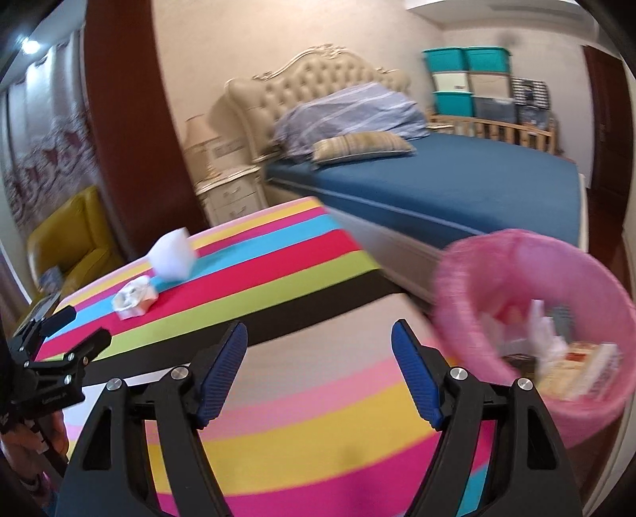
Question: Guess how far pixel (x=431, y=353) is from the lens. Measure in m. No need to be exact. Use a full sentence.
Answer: The camera sees pixel (x=431, y=353) at a depth of 0.08 m.

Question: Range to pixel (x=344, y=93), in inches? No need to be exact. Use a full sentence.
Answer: From the viewpoint of this photo, pixel (x=344, y=93) is 62 in away.

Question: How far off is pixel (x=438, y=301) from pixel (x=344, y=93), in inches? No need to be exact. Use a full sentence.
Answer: Between pixel (x=344, y=93) and pixel (x=438, y=301), the distance is 76 in.

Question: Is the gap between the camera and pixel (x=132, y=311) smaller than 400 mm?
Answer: yes

